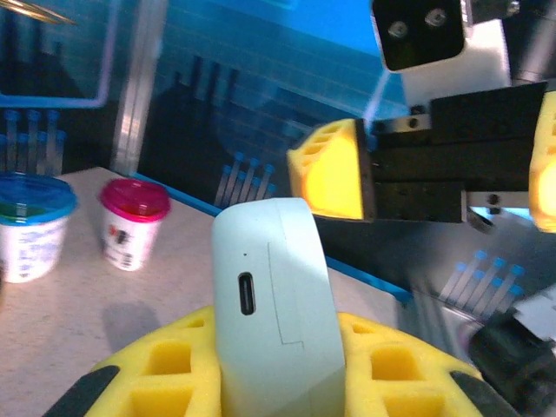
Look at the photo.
(1) Please identify which of the charging case at 274,295 and pixel 2,279 is nearest the camera.
Solution: the charging case at 274,295
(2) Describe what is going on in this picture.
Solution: A gripper is holding a pale, rounded case with a small port in front of the camera. Behind it are two lidded cups on a light speckled surface, with more robot hardware on the right. A shiny, blue-tinted panel reflects parts of the scene in the background.
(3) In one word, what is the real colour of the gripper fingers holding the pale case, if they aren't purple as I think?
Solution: Yellow
(4) What is the distance between the camera and pixel 495,102?
Solution: about 0.160 m
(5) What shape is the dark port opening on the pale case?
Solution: It is a narrow oval with rounded ends.
(6) Nearer to camera: pixel 38,248, or pixel 479,78?
Solution: pixel 479,78
